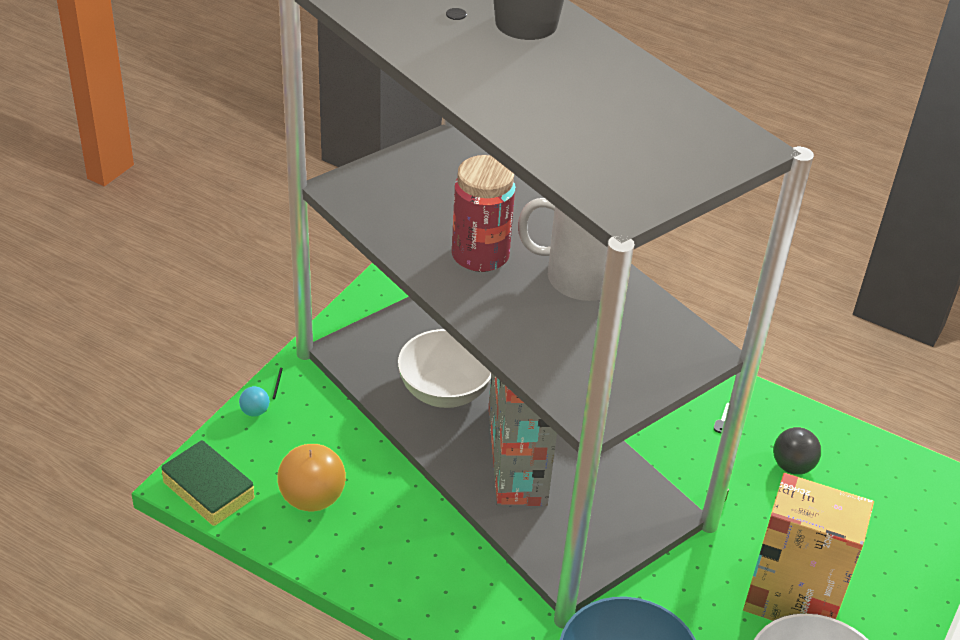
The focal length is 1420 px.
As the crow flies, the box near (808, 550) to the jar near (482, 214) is 1.6 feet.
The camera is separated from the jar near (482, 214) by 4.8 feet.
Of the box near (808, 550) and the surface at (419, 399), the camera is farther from the surface at (419, 399).
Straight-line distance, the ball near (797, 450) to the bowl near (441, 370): 1.5 feet.
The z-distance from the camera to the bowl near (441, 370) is 5.8 feet.
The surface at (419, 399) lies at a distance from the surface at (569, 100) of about 1.7 feet.
